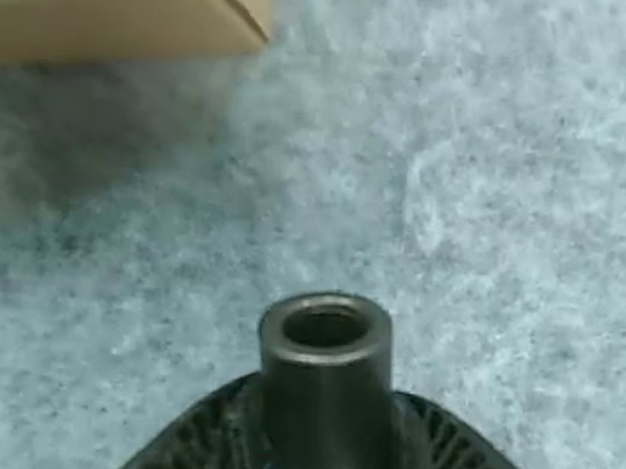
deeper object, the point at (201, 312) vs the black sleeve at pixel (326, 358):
point at (201, 312)
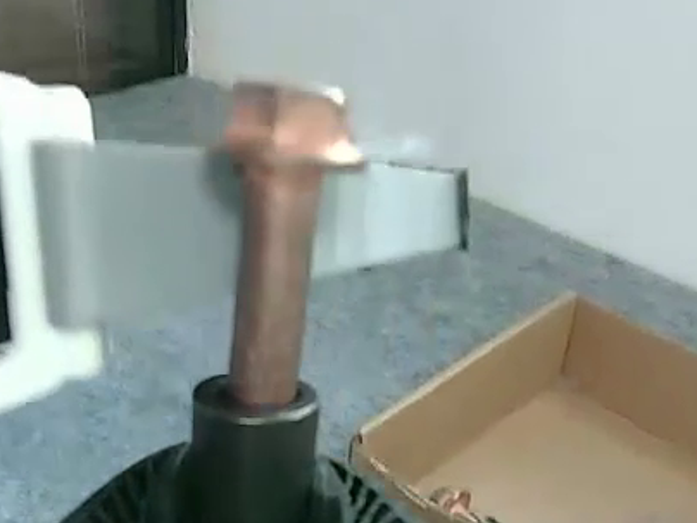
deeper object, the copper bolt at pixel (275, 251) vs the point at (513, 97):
point at (513, 97)
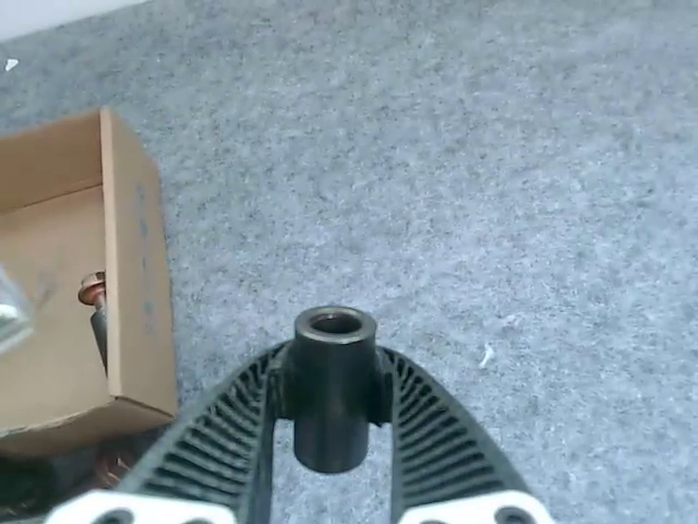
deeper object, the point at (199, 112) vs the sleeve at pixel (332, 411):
point at (199, 112)
